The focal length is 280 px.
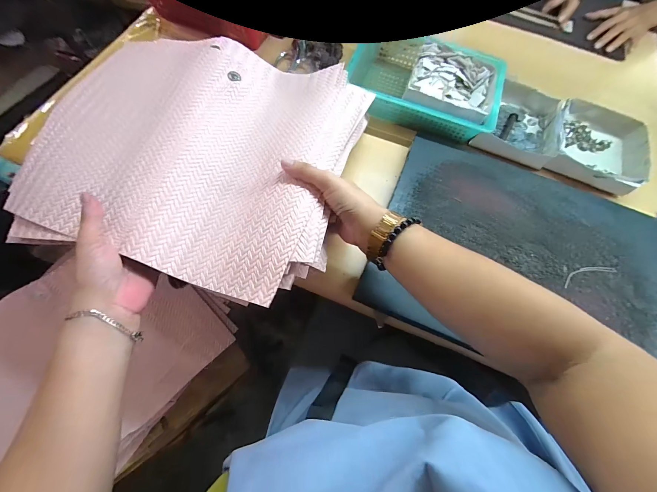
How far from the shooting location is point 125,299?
27.5 centimetres

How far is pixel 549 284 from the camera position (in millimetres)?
365

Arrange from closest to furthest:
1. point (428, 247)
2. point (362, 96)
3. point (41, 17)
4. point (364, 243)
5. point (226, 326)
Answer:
1. point (428, 247)
2. point (364, 243)
3. point (362, 96)
4. point (226, 326)
5. point (41, 17)

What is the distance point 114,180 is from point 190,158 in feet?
0.302

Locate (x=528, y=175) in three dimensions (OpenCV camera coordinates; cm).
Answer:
(32.1, -11.3, 44.3)

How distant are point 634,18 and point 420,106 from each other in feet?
1.821

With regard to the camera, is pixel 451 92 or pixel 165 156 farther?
pixel 451 92

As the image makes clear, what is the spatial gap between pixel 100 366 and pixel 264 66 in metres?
0.438

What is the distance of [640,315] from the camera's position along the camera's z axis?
354 mm

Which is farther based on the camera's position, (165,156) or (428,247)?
(165,156)

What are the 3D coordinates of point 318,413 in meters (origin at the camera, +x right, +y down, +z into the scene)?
(-0.010, 0.171, 0.282)

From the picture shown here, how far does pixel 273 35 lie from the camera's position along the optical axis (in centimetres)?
53.5

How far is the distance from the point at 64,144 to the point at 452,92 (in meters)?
0.579

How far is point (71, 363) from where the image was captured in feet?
0.791

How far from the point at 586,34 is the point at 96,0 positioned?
1841 millimetres

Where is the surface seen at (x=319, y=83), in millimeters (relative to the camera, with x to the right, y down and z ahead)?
(-13, -237, 401)

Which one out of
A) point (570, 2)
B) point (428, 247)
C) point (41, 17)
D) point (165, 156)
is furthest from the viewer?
point (41, 17)

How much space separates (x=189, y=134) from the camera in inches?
13.71

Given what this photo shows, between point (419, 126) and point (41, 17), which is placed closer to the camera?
point (419, 126)

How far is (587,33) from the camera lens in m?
0.605

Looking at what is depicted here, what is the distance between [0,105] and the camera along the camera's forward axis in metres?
0.788

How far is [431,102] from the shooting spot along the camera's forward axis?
0.425 meters

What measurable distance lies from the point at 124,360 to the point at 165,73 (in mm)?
383
